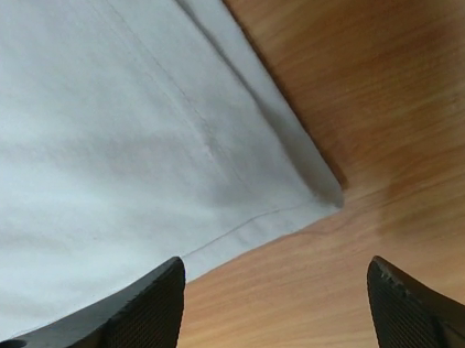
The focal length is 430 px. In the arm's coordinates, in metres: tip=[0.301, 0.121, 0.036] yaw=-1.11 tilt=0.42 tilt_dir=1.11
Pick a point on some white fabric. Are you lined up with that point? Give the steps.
White fabric: pixel (115, 132)
Spot straight below the gripper: (293, 236)
Gap right in the image ≈ -0.068 m
Gap up in the image ≈ 0.038 m
Image right, in the arm's axes = (cos(yaw), sin(yaw)) = (cos(-1.11), sin(-1.11)) = (0.445, -0.896)
Image up, in the arm's axes = (-sin(yaw), cos(yaw)) = (0.896, 0.445)
Move = gap right · image right + gap up · image up = -0.068 · (0.445, -0.896) + 0.038 · (0.896, 0.445) = (0.004, 0.078) m
Goal = tip + move = (0.301, 0.121) + (0.004, 0.078) = (0.305, 0.199) m
Length of the move = √(0.004² + 0.078²) = 0.078 m
Lined up (within 0.02 m)? 0.078 ≥ 0.02, so no
